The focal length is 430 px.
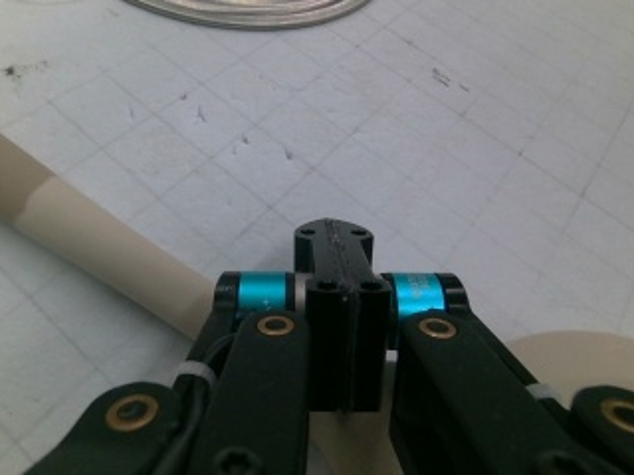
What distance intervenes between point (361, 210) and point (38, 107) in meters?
0.100

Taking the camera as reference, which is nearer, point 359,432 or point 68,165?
point 359,432

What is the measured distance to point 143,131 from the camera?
4.92 inches

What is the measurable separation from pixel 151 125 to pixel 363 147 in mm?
66

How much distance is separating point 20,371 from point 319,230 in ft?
0.234

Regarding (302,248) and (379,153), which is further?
(379,153)

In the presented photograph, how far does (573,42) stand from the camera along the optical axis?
197 mm

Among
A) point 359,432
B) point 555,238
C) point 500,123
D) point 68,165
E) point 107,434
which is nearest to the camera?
point 107,434

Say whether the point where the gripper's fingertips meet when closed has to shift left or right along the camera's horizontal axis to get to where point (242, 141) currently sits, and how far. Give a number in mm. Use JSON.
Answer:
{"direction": "left", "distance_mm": 25}

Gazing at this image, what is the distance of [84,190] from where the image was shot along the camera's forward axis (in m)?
0.112

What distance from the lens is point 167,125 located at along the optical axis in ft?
0.420

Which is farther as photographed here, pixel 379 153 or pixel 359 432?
pixel 379 153

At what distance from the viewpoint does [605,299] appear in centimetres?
13.1

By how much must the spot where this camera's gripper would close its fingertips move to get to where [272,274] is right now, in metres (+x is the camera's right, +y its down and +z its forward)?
(-0.010, -0.001, -0.033)

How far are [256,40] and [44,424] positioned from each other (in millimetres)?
136

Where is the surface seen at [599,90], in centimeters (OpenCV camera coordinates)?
(11.5, -6.0, 18.3)

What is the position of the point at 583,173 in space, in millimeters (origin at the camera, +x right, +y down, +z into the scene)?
(93, -23, 156)

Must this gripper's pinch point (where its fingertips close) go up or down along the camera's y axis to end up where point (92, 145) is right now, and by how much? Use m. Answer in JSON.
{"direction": "up", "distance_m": 0.034}

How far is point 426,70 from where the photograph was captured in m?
0.166

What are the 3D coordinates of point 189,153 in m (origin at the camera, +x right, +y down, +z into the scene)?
(-0.038, -0.025, 0.125)

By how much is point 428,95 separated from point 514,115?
3.3cm

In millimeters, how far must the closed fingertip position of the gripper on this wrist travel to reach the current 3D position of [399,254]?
23

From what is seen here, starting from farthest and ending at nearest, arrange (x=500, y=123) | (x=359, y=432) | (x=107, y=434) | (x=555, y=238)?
(x=500, y=123), (x=555, y=238), (x=359, y=432), (x=107, y=434)

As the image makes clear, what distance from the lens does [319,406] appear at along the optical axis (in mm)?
75

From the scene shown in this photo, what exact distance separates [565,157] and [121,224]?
5.87 inches

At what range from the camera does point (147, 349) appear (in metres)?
0.096

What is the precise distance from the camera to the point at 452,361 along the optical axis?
0.062m
